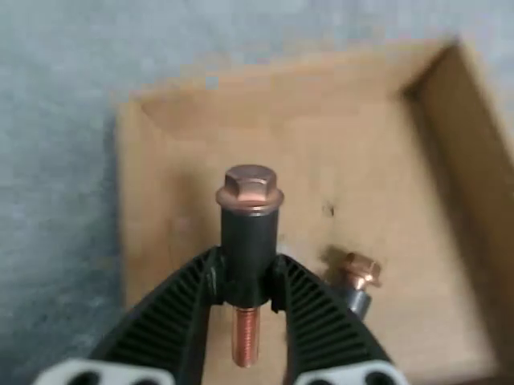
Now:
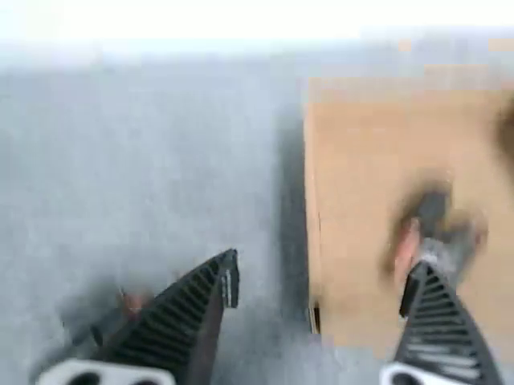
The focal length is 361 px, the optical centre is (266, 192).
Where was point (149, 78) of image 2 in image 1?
out of view
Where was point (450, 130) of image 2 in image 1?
[352, 125]
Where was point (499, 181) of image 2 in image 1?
[411, 206]
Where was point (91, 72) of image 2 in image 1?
out of view
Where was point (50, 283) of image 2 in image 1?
out of view
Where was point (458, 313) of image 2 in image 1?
on the gripper
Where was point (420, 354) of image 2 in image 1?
on the gripper
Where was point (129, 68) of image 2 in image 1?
out of view
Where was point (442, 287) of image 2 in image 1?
on the gripper
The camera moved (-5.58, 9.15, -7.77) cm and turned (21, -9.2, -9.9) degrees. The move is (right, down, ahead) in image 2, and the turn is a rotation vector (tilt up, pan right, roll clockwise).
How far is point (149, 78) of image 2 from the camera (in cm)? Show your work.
In image 1: out of view, so can't triangulate
Estimated depth: about 36.1 cm
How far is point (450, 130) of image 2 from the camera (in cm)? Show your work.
In image 1: (352, 125)
Lens distortion: small
Corrected for the turn = (352, 125) rotated by (-21, 9.2, 9.9) degrees = (417, 281)
Disparity in y = 281 - 130 = 151 px
Pixels from centre = 281 - 192 = 89 px
Depth = (focal length * move down - pixels from centre * move ahead) / disparity = (361 * 9.15 - 89 * (-7.77)) / 151 = (3303.15 - (-691.53)) / 151 = 3994.68 / 151 = 26.5 cm
